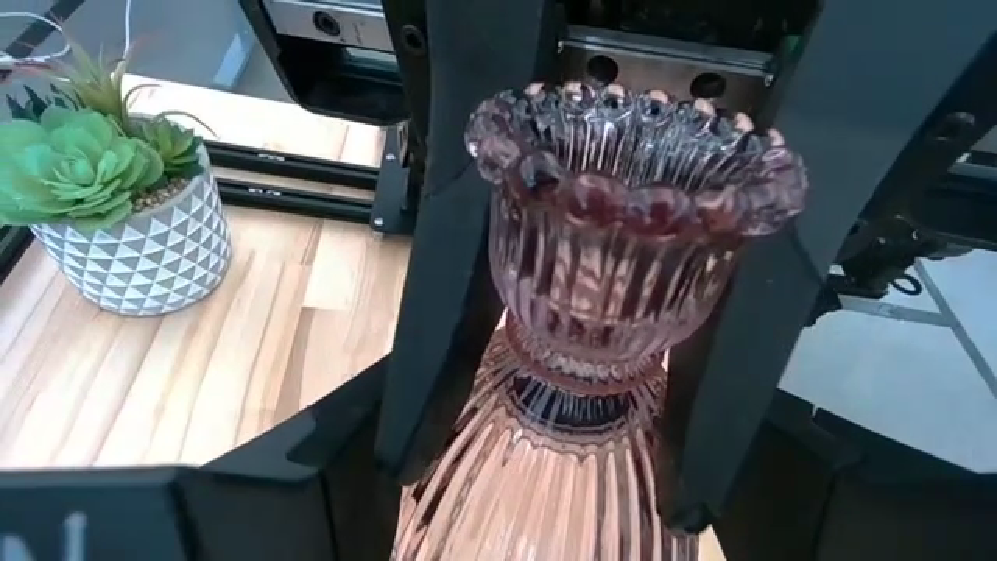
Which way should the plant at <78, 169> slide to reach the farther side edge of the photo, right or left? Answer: right
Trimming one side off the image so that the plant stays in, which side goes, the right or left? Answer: right
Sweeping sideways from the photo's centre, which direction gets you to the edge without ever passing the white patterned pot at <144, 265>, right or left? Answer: right
